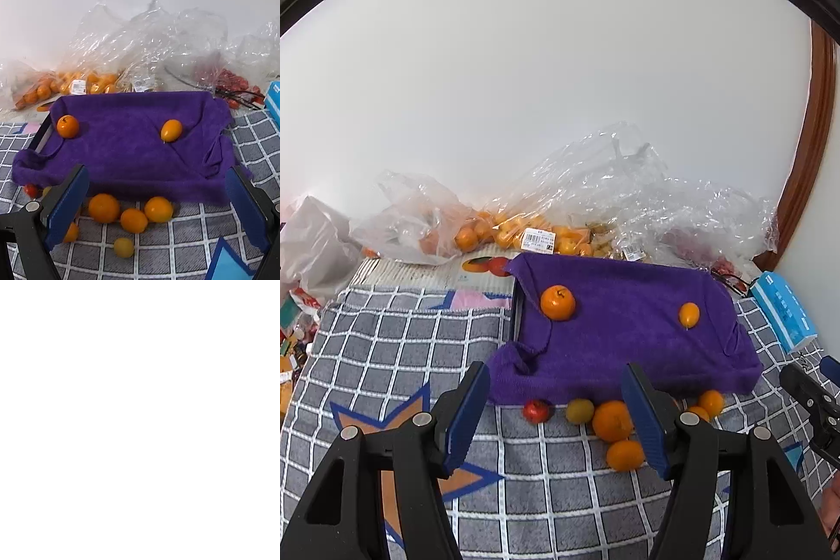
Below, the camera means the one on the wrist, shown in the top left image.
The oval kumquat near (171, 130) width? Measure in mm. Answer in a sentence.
I'd estimate 32 mm.
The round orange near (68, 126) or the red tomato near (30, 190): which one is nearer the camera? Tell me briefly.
Closer: the red tomato
